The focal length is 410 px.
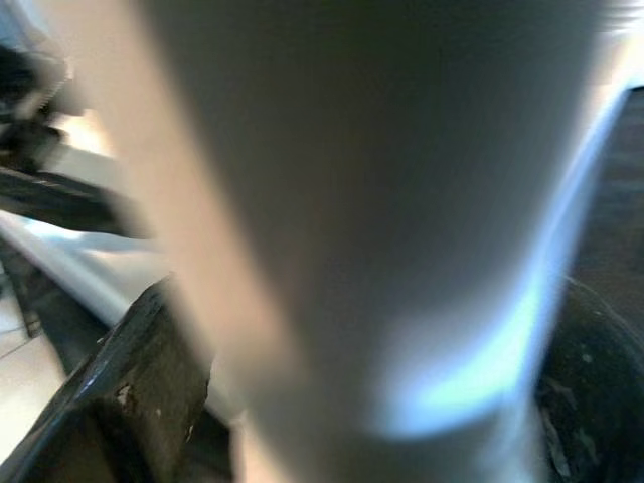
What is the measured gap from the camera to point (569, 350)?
0.187ft

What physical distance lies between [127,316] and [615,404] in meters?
0.075

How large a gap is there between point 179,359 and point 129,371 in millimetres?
14

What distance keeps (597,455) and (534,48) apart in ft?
0.219

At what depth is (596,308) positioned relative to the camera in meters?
0.064

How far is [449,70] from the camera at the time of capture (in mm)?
68

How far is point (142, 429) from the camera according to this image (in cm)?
6.2

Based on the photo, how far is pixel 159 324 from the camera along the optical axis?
68mm

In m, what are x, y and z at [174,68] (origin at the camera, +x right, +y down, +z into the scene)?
(-0.039, -0.044, 0.108)

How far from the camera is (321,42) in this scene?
0.188ft

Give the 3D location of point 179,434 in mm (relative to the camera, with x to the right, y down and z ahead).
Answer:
(-25, 34, 70)

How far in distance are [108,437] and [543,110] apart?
0.324 feet

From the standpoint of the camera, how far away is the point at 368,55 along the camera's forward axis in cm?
5.4

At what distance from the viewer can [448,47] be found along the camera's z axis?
0.177 ft

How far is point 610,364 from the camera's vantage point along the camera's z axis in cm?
6.0

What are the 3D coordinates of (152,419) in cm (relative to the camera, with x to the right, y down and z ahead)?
(-2.7, 2.8, 6.3)
